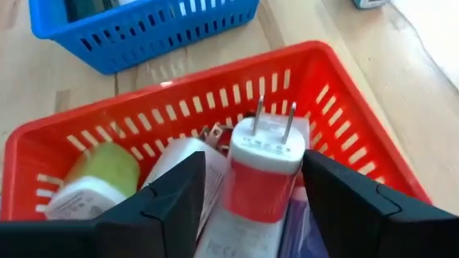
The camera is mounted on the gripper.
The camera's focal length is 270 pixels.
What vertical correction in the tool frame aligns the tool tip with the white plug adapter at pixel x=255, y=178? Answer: 0.3 centimetres down.
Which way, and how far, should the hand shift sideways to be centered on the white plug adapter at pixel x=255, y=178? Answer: 0.2 centimetres left.
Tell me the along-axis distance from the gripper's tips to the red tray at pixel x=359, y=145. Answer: Around 1.5 centimetres.
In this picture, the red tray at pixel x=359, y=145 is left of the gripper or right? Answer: Right.
